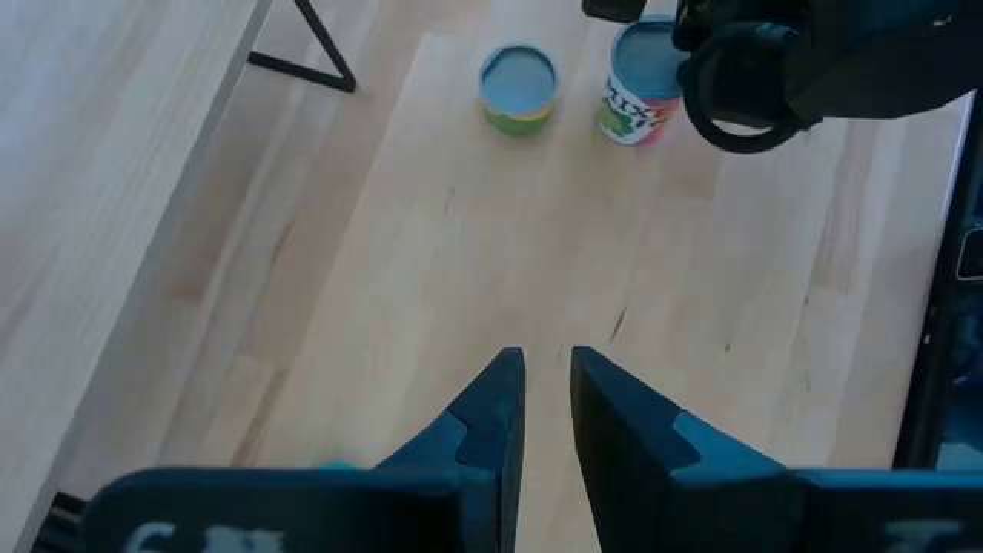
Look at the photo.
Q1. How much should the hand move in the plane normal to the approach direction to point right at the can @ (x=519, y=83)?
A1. Right by 0.3 inches, up by 2.7 inches

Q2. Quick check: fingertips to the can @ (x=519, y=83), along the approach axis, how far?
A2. Roughly 13.5 inches

